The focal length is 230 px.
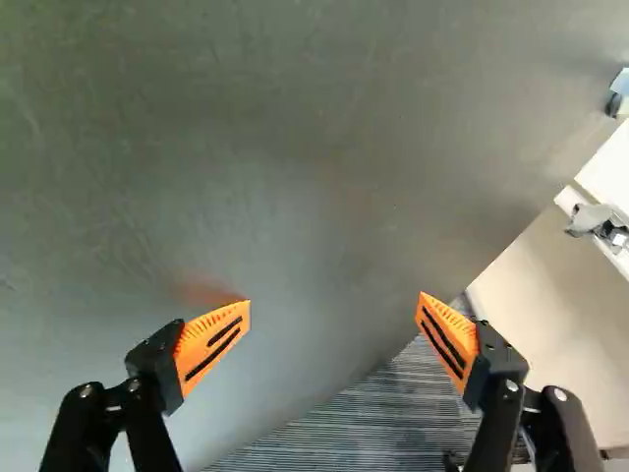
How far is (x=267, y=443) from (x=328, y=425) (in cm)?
20.8

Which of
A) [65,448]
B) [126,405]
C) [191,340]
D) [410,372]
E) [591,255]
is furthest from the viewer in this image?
[410,372]

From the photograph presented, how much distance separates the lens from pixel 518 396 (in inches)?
3.80

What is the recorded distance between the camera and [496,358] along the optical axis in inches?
4.53

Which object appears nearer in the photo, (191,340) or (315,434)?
(191,340)

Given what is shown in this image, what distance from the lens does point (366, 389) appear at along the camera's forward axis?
89.0 cm

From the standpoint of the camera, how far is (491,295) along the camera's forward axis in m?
1.094

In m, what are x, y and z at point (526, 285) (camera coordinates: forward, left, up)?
(0.938, -0.825, -0.161)

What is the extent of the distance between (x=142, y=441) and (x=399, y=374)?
1.038 metres

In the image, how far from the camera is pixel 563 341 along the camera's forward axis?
77.6 cm

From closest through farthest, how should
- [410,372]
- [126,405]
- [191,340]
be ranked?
[126,405]
[191,340]
[410,372]

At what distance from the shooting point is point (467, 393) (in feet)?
0.396

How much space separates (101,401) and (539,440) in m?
0.186

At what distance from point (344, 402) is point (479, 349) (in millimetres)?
902

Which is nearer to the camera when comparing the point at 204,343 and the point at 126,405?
the point at 126,405

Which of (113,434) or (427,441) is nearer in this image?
(113,434)

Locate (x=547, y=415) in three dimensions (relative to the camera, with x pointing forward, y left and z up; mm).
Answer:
(94, -94, -71)

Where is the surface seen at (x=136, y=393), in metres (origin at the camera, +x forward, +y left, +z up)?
(0.097, 0.079, -0.063)

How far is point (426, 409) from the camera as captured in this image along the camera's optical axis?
2.853 feet

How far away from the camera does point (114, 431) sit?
0.098 m

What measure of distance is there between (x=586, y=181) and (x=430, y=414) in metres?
0.913

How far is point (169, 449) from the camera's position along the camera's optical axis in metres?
0.079

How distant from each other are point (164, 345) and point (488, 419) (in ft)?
0.481
